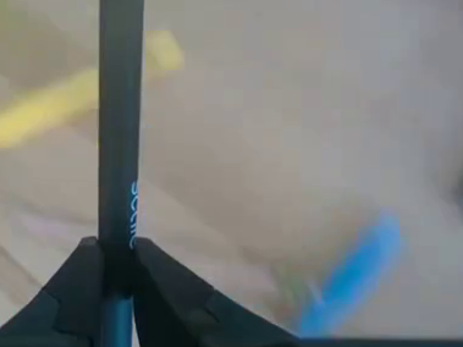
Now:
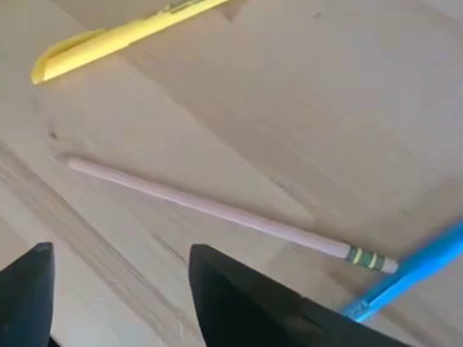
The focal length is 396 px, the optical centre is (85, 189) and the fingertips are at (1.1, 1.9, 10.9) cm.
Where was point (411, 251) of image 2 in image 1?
[325, 271]
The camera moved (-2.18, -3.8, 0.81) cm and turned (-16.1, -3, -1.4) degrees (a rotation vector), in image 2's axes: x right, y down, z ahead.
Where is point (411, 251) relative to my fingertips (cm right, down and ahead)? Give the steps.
Match in image 1: (325, 271)
Lens distortion: small
With the camera's turn undone = (325, 271) rotated by (16.1, 3, 1.4) degrees = (348, 166)
Parallax in y = 166 − 251 = -85 px
Pixels from centre = 166 − 189 = -23 px
Depth = (focal length × move down − pixels from centre × move ahead) ÷ parallax = (396 × (-3.8) − (-23) × 0.81) ÷ (-85) = (-1504.8 − (-18.63)) ÷ (-85) = -1486.17 ÷ (-85) = 17.5 cm
Right of the camera ≈ 14.6 cm
Down from the camera ≈ 2.7 cm
Offset = (right, down, depth) − fingertips = (14.6, 2.7, 17.5) − (1.1, 1.9, 10.9) = (13.5, 0.8, 6.6) cm
Between the fingers? no
